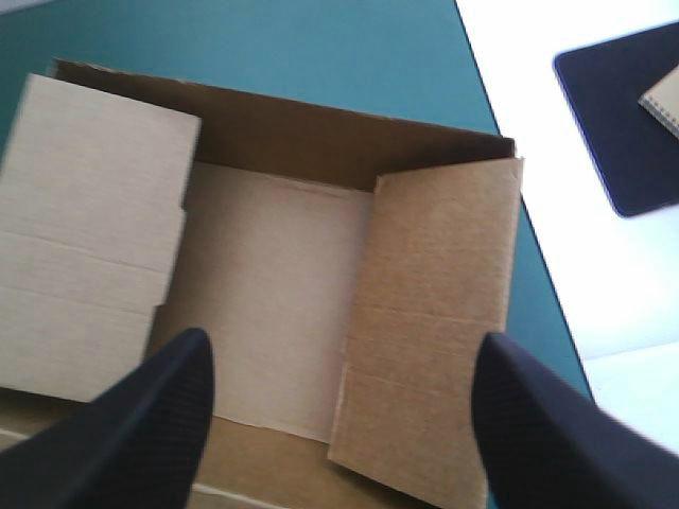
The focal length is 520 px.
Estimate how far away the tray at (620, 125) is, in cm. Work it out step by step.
Real size ≈ 15.1 cm
Edge pixels: (615, 39), (659, 206)
Size in the image = √((659 − 615)² + (206 − 39)²) = 173 px
Distance from the camera = focal length × real size / size in the image = 520 × 15.1 / 173 = 45.4 cm
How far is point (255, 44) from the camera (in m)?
0.43
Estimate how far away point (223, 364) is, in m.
0.36
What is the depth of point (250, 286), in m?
0.37
